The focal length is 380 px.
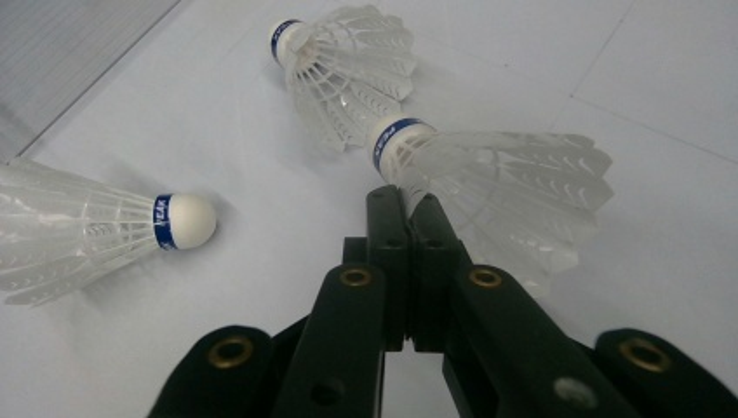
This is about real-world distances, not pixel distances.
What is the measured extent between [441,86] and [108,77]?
0.682 feet

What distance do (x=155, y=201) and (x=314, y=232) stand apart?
0.231 ft

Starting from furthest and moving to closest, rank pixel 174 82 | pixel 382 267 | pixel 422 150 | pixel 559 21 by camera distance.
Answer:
pixel 174 82 > pixel 559 21 > pixel 422 150 > pixel 382 267

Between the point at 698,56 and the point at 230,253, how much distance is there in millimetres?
236

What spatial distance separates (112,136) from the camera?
21.9cm

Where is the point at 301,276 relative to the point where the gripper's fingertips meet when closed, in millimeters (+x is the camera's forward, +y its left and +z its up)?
(55, 38, -21)

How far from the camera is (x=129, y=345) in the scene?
0.170 meters

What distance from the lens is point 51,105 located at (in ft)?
0.775

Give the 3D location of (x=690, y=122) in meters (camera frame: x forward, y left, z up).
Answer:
(0.163, -0.140, 0.038)

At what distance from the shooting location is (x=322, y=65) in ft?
0.623

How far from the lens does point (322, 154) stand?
0.189 m

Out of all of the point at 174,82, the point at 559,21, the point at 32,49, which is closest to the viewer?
the point at 559,21

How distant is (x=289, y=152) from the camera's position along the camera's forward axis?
0.632 ft

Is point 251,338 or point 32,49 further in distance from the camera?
point 32,49

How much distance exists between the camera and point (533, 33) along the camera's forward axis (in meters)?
0.193

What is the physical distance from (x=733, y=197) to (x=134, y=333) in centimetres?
26.0

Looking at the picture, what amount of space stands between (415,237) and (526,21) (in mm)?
168

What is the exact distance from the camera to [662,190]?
0.507 feet

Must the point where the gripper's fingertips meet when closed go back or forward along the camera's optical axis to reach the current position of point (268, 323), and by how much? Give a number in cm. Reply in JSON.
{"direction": "forward", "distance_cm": 5.1}

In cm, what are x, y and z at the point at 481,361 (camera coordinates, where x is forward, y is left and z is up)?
(6.1, -1.8, -2.4)

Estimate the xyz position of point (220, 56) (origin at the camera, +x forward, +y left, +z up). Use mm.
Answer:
(227, 89, 93)

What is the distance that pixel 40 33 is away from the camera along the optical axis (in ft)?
0.866

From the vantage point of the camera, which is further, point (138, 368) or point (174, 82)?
point (174, 82)

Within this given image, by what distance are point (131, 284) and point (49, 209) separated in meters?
0.050

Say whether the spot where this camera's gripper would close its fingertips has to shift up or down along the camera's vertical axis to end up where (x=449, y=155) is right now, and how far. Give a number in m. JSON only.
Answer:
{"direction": "up", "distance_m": 0.027}

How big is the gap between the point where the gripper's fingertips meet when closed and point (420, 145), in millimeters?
38
